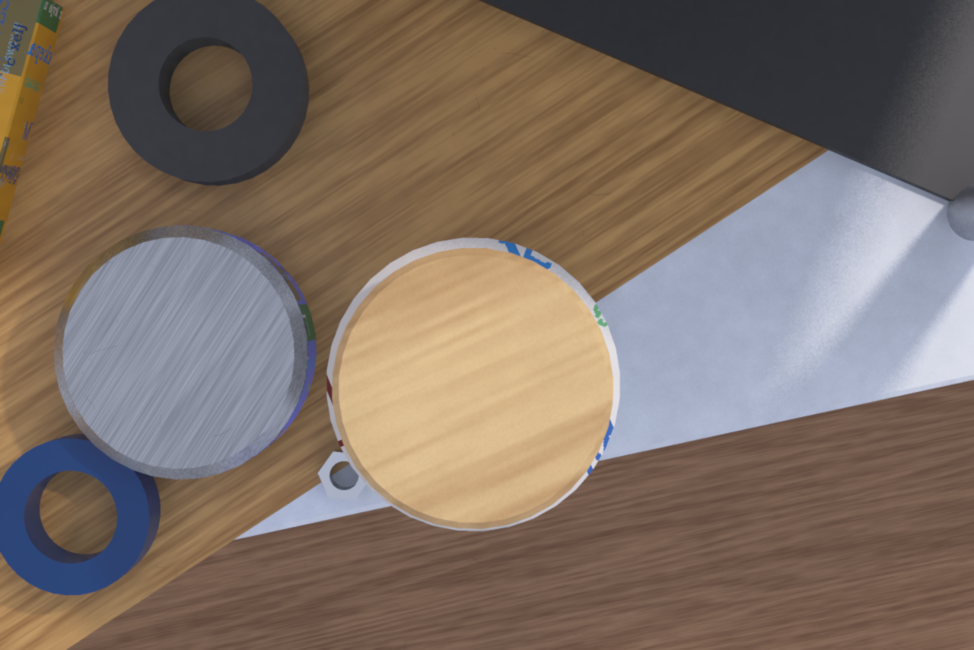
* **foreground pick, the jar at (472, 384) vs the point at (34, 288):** the jar at (472, 384)
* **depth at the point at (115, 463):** 54 centimeters
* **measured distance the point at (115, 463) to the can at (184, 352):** 5 centimeters
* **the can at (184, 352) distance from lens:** 52 centimeters
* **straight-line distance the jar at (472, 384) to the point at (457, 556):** 79 centimeters
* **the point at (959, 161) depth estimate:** 55 centimeters
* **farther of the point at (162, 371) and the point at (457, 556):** the point at (457, 556)
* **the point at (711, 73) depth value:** 55 centimeters
